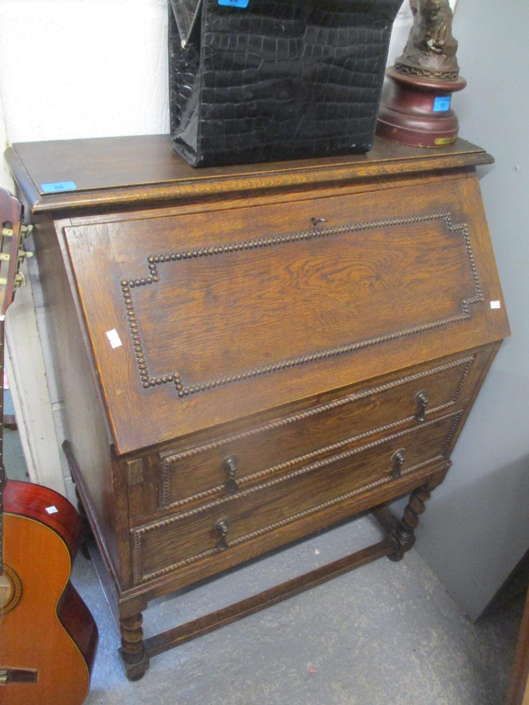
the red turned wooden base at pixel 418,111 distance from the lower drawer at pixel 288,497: 0.73 metres
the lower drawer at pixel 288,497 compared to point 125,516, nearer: point 125,516
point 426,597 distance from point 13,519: 0.99 metres
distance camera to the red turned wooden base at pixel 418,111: 1.41 metres
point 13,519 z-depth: 1.27 metres
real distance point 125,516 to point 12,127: 0.65 metres
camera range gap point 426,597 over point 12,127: 0.53 metres
